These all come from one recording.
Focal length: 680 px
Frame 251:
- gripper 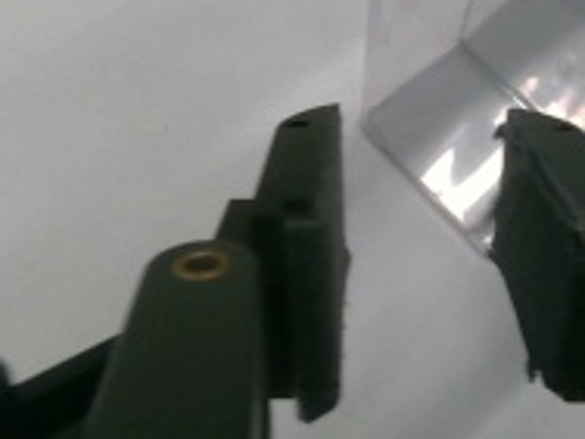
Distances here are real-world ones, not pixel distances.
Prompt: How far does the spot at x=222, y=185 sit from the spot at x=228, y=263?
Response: 4.0 inches

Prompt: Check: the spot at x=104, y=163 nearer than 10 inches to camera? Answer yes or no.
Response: yes

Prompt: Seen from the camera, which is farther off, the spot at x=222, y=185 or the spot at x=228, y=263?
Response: the spot at x=222, y=185

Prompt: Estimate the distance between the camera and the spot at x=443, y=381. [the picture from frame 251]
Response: 6.2 inches

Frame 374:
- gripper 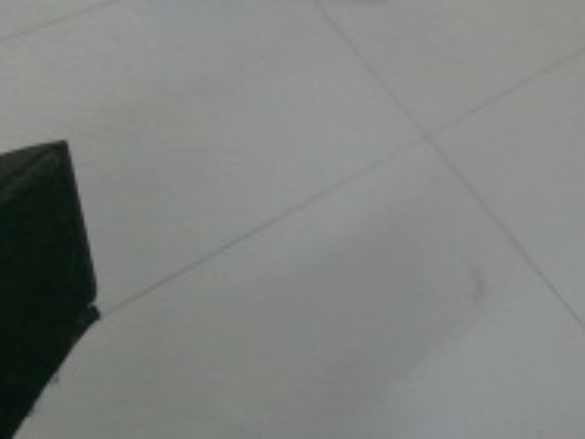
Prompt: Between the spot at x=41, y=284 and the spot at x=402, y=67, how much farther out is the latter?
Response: 5.4 inches

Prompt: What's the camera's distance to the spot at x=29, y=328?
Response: 3.2 inches

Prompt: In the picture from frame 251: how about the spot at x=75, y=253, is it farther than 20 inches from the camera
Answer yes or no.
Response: no

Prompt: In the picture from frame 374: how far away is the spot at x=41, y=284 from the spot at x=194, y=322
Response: 3.7 inches

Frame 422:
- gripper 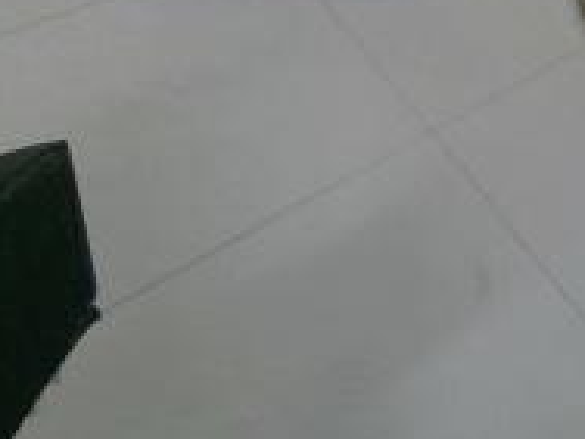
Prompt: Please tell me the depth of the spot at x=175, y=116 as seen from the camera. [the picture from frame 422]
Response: 7.9 inches

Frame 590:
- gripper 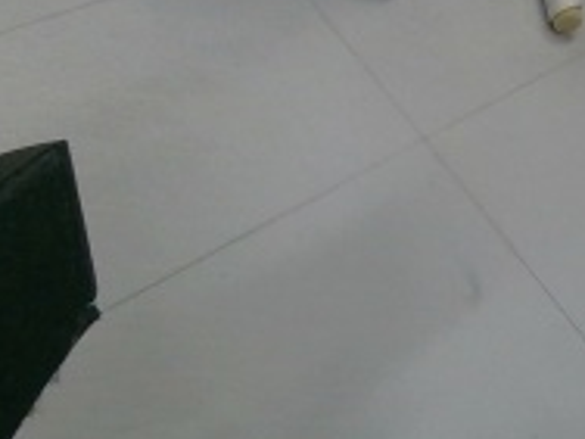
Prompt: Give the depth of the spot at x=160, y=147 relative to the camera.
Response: 7.7 inches

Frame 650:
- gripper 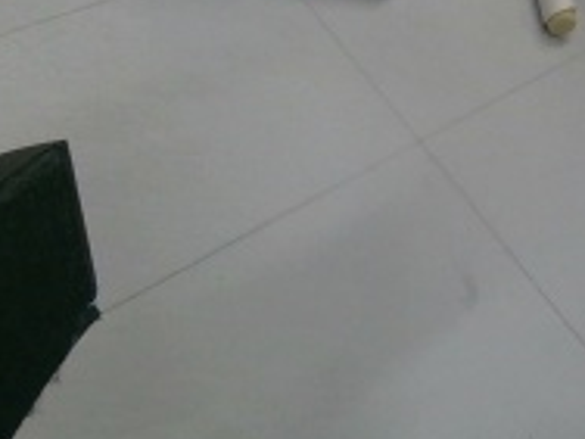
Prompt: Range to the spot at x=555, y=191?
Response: 8.2 inches

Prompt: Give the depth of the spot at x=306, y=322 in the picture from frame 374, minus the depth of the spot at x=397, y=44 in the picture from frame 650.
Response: -2.0 inches

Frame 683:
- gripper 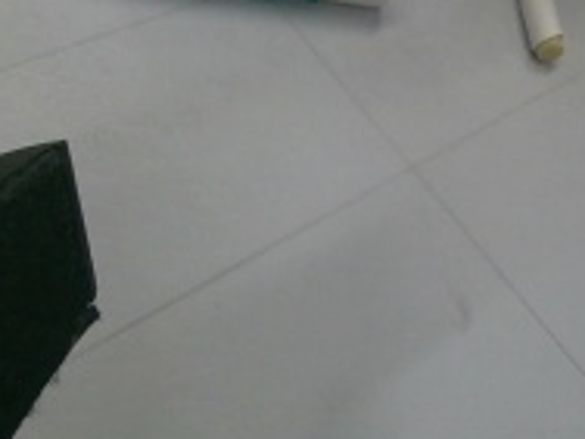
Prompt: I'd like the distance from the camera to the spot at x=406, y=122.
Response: 8.8 inches

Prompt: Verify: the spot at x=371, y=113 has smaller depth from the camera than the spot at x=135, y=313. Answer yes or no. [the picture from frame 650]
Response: no

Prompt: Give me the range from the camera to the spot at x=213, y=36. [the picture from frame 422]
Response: 8.5 inches

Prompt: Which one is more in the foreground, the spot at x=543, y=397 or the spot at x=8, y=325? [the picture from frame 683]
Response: the spot at x=8, y=325

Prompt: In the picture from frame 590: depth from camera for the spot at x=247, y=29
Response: 8.7 inches

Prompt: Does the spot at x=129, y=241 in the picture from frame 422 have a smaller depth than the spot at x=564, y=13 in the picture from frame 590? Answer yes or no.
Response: yes

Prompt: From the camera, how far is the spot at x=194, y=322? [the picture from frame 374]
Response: 6.8 inches

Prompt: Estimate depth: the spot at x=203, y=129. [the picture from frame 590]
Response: 7.9 inches

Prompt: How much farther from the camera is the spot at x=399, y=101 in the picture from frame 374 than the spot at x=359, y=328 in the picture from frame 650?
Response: 1.4 inches

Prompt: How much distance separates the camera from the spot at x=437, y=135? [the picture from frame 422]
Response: 8.1 inches

